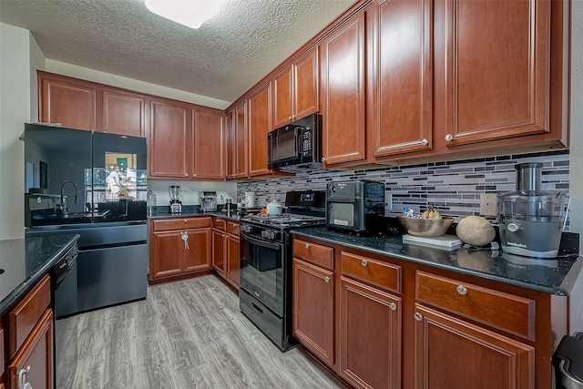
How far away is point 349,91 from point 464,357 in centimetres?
157

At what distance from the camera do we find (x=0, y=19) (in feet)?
6.91

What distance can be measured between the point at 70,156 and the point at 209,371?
7.37 feet

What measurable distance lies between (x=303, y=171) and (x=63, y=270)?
2003 mm

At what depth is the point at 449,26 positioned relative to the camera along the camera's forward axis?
1231 millimetres

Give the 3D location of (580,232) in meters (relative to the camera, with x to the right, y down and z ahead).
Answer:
(1.28, 0.17, 1.12)

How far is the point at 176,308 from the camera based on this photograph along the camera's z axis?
97.6 inches

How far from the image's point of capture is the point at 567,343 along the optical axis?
0.85 meters

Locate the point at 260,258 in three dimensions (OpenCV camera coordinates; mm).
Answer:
(-259, 525, 2088)

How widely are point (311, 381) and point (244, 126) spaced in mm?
2674

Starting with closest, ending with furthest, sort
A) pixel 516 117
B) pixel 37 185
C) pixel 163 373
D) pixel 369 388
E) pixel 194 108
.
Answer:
pixel 516 117 → pixel 369 388 → pixel 163 373 → pixel 37 185 → pixel 194 108

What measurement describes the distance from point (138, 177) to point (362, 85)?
235 cm

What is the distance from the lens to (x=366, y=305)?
1.30 m

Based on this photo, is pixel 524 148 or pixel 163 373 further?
pixel 163 373

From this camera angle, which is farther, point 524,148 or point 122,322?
point 122,322

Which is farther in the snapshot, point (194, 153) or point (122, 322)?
point (194, 153)

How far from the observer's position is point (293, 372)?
1627 mm

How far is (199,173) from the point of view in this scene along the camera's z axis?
3533 mm

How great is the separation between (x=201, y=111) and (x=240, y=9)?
1.82m

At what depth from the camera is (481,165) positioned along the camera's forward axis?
1.42 metres

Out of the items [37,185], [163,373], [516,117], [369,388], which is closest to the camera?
[516,117]

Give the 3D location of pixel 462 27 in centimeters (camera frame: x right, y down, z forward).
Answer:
(80, -78, 118)

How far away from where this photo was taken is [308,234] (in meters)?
1.67
